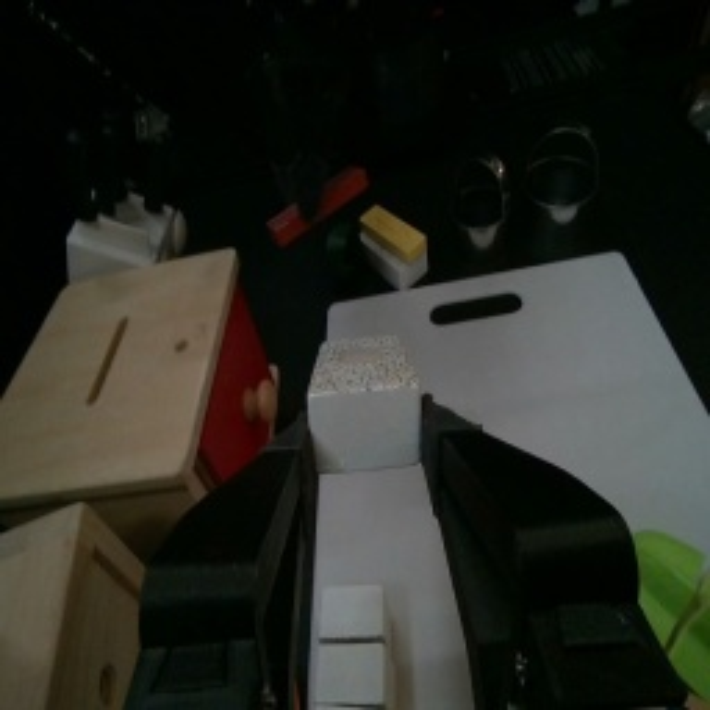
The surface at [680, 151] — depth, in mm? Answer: 430 millimeters.
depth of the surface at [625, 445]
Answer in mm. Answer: 280 millimeters.
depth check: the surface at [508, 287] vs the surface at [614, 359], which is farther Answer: The surface at [508, 287].
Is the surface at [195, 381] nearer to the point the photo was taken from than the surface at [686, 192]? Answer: Yep.
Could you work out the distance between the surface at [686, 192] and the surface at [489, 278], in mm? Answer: 197 millimeters.
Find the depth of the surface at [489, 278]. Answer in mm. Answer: 386 millimeters.
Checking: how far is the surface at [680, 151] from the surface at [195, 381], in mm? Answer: 483 millimeters.
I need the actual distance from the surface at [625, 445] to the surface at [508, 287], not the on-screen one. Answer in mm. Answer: 137 millimeters.
